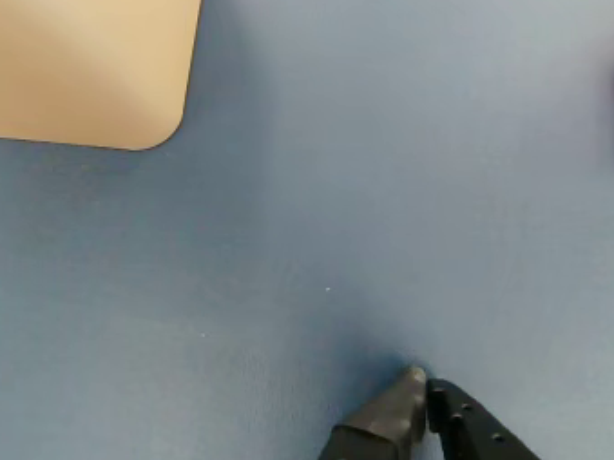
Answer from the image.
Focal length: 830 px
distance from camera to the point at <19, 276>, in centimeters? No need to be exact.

I'd say 17 cm.

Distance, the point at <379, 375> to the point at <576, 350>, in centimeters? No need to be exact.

Somewhere around 4 cm.

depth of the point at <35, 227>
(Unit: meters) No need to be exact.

I'd estimate 0.17 m.

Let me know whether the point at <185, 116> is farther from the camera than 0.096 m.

Yes

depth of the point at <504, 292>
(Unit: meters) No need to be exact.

0.15 m from the camera.

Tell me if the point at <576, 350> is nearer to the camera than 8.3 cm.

No

